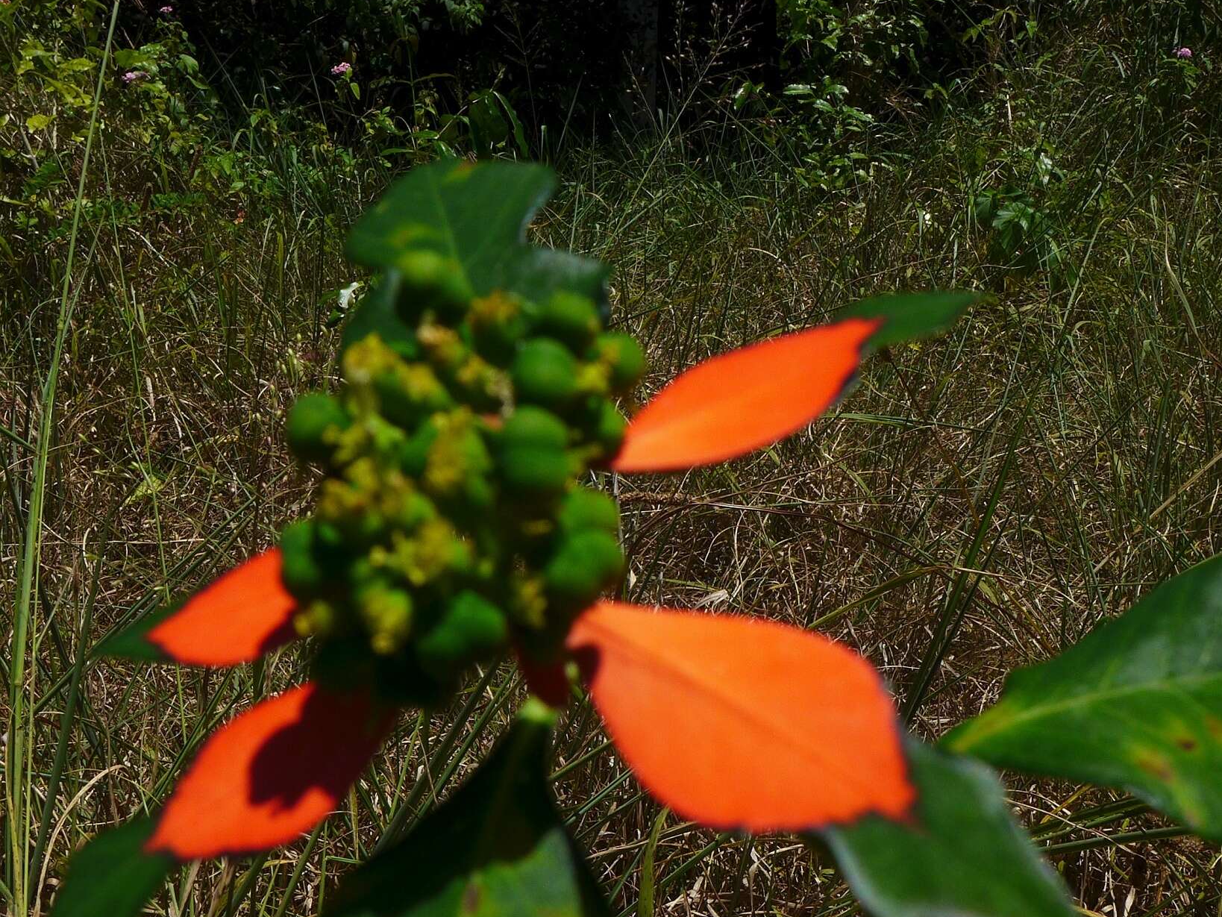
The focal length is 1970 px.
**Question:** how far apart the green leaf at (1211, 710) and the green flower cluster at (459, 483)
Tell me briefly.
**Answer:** approx 5.8 cm

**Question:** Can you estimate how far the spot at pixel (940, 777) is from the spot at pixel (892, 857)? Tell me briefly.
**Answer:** Approximately 0.8 cm.

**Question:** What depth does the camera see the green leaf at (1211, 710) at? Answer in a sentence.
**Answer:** I'd estimate 14.6 cm.

